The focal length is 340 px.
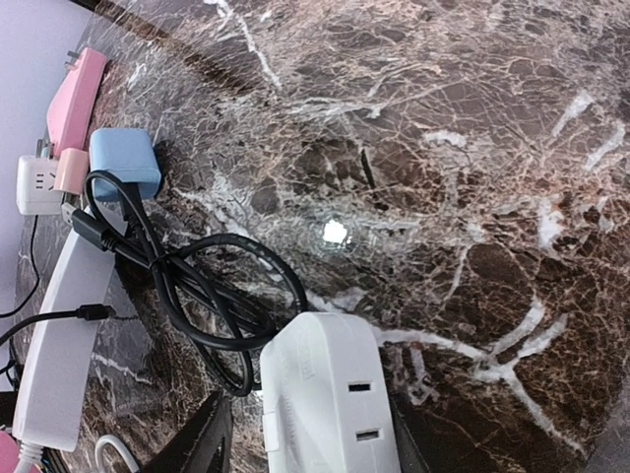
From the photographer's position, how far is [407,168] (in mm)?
116

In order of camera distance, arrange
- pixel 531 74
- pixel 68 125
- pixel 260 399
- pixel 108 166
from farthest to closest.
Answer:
pixel 68 125 → pixel 108 166 → pixel 260 399 → pixel 531 74

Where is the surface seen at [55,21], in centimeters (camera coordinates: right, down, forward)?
(-51.3, -44.2, 45.8)

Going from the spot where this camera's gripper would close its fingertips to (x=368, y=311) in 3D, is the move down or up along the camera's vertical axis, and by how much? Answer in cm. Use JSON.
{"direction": "up", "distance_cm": 2.5}

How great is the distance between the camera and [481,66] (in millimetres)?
103

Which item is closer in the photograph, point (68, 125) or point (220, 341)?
point (220, 341)

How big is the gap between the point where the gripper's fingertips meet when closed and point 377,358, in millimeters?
26

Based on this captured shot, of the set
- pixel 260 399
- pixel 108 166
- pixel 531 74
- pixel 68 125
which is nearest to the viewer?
pixel 531 74

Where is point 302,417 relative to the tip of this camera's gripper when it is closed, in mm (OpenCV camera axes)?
(-1, 4, 0)

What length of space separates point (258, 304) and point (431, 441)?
0.09 meters

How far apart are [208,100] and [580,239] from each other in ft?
0.65

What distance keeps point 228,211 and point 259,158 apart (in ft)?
0.10

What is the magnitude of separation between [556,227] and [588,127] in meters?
0.04

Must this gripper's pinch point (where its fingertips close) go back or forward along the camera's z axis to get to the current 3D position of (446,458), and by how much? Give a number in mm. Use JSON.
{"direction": "back", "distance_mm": 30}

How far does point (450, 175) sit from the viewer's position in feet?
0.35

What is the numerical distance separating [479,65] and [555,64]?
30mm

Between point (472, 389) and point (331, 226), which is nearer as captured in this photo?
point (472, 389)

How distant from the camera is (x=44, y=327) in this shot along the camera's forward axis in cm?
13.9

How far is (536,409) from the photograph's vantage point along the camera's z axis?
0.262 feet

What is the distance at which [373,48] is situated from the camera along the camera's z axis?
129mm

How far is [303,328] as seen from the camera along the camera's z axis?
0.10 meters

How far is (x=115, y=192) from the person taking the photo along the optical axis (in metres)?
0.17

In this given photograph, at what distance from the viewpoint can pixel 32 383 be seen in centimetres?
12.3

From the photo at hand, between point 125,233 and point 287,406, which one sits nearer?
point 287,406

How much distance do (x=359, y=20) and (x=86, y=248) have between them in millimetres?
199

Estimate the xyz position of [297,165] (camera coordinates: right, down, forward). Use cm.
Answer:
(-0.3, -3.1, 14.2)

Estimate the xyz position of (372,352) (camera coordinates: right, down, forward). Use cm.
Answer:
(2.0, 3.5, 9.7)
